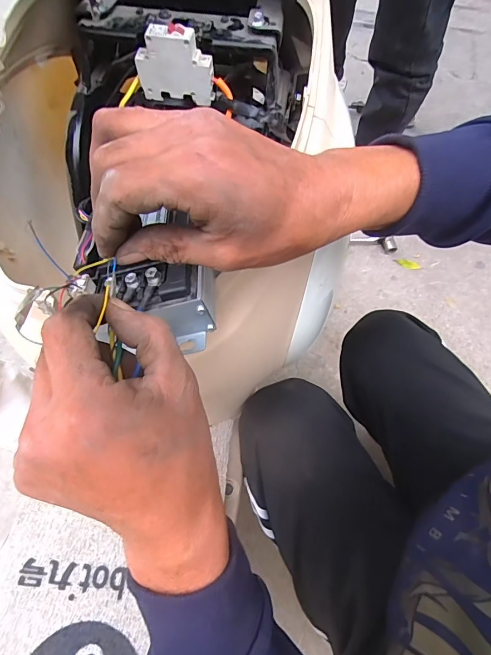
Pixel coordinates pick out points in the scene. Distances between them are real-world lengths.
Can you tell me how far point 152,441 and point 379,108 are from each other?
38.64 inches

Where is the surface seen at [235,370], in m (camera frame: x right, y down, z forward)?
(-0.009, 0.038, 0.338)

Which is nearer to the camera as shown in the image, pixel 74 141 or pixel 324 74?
pixel 324 74

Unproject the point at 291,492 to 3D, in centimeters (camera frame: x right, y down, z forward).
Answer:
(5.0, 17.9, 40.8)

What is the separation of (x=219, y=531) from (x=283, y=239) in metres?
0.152

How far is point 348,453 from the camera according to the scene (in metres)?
0.411

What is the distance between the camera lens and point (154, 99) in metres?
0.407

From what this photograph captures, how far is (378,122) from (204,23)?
0.714 metres

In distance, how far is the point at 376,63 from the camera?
80.3 cm

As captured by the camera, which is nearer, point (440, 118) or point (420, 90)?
point (420, 90)

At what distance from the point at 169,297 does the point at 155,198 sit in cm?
7.3

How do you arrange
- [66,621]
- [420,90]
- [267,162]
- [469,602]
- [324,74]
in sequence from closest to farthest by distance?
[267,162] < [469,602] < [324,74] < [66,621] < [420,90]

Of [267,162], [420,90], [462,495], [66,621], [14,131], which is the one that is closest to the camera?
[267,162]

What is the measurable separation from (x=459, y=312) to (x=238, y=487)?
30.33 inches

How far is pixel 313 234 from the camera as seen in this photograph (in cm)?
19.5

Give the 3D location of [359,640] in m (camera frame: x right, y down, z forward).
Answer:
(0.115, 0.314, 0.376)

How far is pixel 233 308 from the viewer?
0.291m

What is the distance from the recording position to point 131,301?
0.746 ft

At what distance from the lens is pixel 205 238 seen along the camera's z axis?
0.192 m

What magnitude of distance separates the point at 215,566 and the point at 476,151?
26.7 centimetres

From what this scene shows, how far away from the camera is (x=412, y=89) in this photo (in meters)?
0.847

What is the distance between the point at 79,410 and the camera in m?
0.150

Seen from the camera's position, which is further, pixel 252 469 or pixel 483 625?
pixel 252 469
